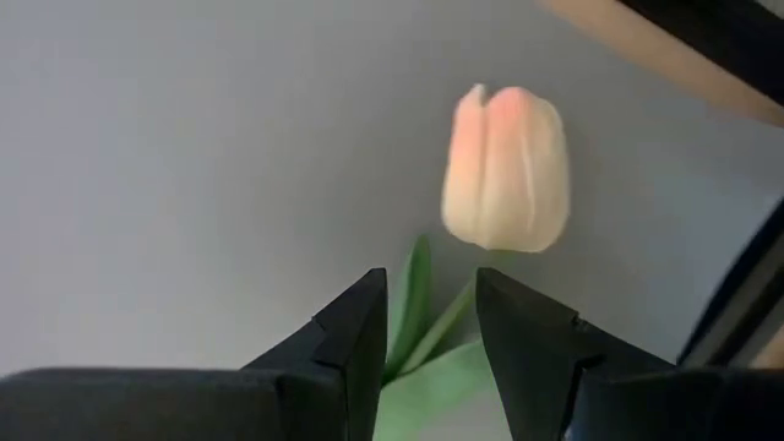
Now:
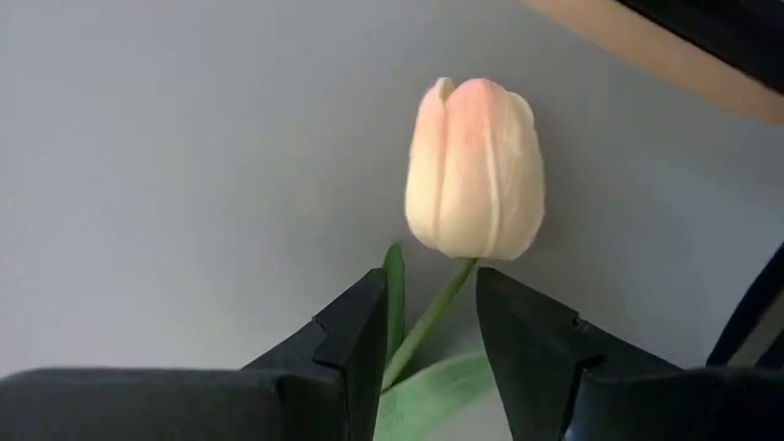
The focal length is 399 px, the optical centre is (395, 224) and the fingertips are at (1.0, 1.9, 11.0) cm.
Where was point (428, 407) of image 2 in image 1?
[447, 389]
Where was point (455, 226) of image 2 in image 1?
[493, 221]
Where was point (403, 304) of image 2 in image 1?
[428, 295]
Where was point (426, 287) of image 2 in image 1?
[457, 277]
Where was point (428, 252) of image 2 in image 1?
[463, 246]
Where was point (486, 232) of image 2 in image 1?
[522, 227]
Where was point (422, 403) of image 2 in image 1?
[447, 383]
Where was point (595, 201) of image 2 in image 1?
[608, 197]
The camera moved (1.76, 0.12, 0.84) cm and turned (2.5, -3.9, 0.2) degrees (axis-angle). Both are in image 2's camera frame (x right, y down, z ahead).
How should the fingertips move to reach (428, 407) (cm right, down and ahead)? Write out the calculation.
Same point in image 1: (447, 389)
Lens distortion: small
Corrected for the turn = (447, 389) rotated by (-2.5, 3.9, -0.2) degrees = (477, 412)
Shift in x = 477 − 428 = 49 px
Pixels from centre = 477 − 395 = 82 px
Depth = (focal length × move right − pixels from centre × move ahead) ÷ shift = (399 × 1.76 − 82 × 0.84) ÷ 49 = (702.24 − 68.88) ÷ 49 = 633.36 ÷ 49 = 12.9 cm
Right of the camera = (x − centre x) × depth ÷ focal length = (428 − 395) × 12.9 ÷ 399 = 1.1 cm
Down from the camera = (y − centre y) × depth ÷ focal length = (407 − 224) × 12.9 ÷ 399 = 5.9 cm
From the fingertips = (right, down, depth) − fingertips = (1.1, 5.9, 12.9) − (1.0, 1.9, 11.0) = (0.1, 4.0, 1.9) cm
Between the fingers? no
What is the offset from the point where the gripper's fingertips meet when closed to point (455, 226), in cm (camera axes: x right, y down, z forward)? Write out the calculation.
Same point in image 1: (493, 221)
Lens distortion: small
Corrected for the turn = (493, 221) rotated by (-2.5, 3.9, -0.2) degrees = (522, 238)
Shift in x = 522 − 455 = 67 px
Pixels from centre = 522 − 395 = 127 px
Depth = (focal length × move right − pixels from centre × move ahead) ÷ shift = (399 × 1.76 − 127 × 0.84) ÷ 67 = (702.24 − 106.68) ÷ 67 = 595.56 ÷ 67 = 8.9 cm
Right of the camera = (x − centre x) × depth ÷ focal length = (455 − 395) × 8.9 ÷ 399 = 1.3 cm
Down from the camera = (y − centre y) × depth ÷ focal length = (226 − 224) × 8.9 ÷ 399 = 0.0 cm
From the fingertips = (right, down, depth) − fingertips = (1.3, 0.0, 8.9) − (1.0, 1.9, 11.0) = (0.3, -1.9, -2.1) cm
Between the fingers? no
